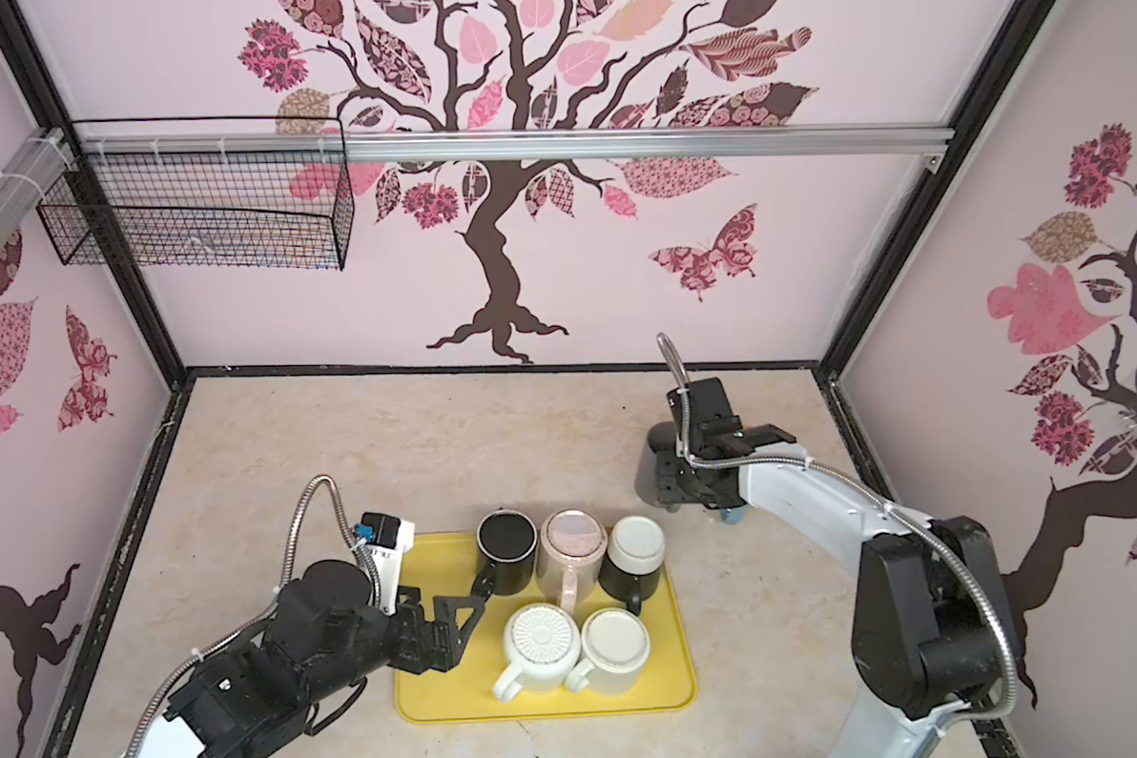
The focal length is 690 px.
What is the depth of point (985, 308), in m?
0.916
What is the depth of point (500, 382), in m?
1.225
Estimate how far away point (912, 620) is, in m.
0.493
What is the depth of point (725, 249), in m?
1.128
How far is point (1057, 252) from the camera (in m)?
0.804
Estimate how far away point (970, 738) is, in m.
0.845
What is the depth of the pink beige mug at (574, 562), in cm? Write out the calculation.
Physical span ≈ 13.8 cm
Opposite edges: (574, 507), (574, 616)
Span in pixels = 616 - 507 = 109 px
Distance = focal length × physical span / span in pixels = 690 × 13.8 / 109 = 87.4 cm
